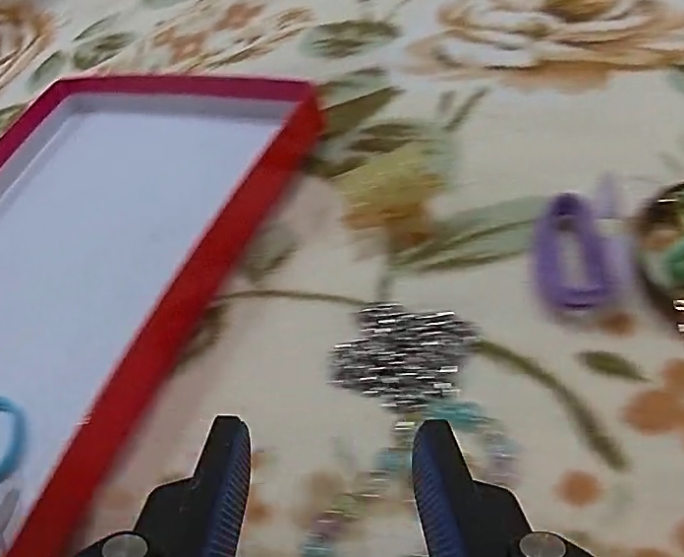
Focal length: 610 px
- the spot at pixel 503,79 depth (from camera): 11 inches
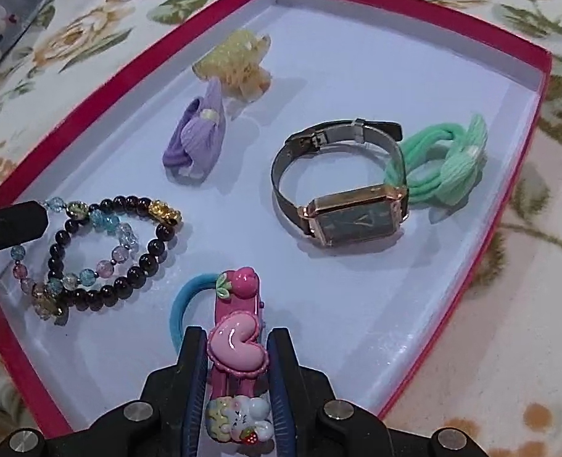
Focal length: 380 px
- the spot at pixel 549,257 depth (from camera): 5 inches
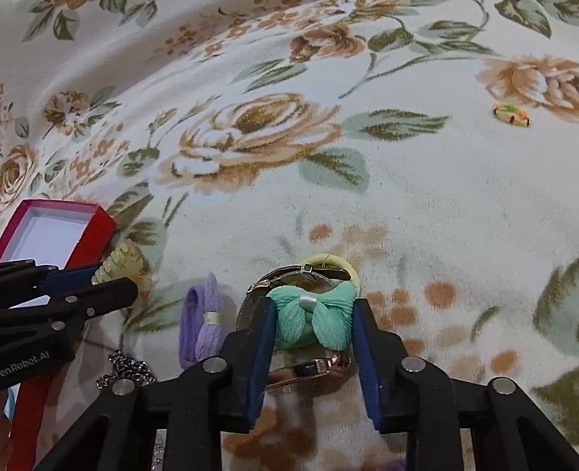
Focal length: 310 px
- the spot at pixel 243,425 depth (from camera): 3 inches
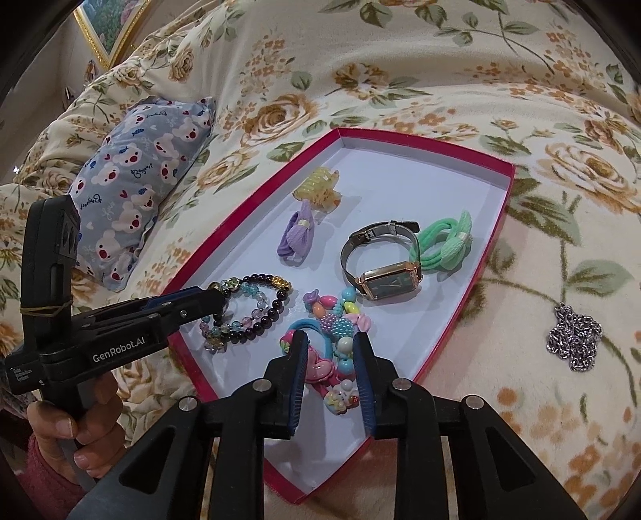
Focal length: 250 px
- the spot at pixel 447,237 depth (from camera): 6 inches
